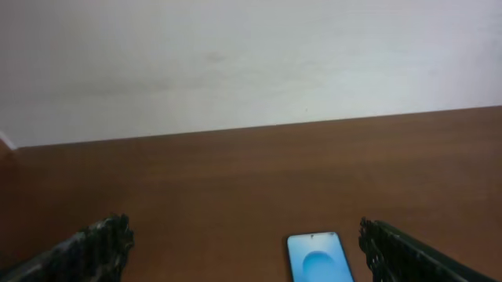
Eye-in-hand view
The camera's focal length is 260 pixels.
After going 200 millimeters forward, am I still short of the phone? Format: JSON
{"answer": false}

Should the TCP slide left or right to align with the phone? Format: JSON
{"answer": "right"}

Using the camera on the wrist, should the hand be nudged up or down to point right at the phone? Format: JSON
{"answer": "down"}

